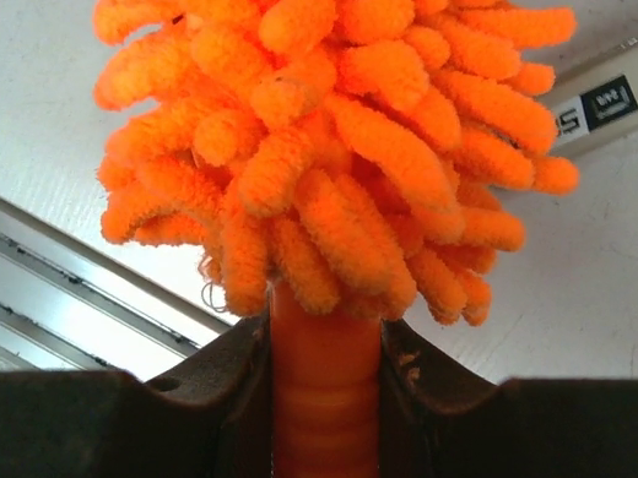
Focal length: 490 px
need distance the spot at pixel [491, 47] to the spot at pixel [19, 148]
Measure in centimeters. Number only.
21.3

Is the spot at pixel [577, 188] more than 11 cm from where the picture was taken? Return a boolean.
true

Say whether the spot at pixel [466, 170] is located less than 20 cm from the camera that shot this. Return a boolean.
true

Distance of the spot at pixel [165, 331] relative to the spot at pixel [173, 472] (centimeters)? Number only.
18.2

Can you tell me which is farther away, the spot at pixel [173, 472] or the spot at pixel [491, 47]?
spot at pixel [491, 47]

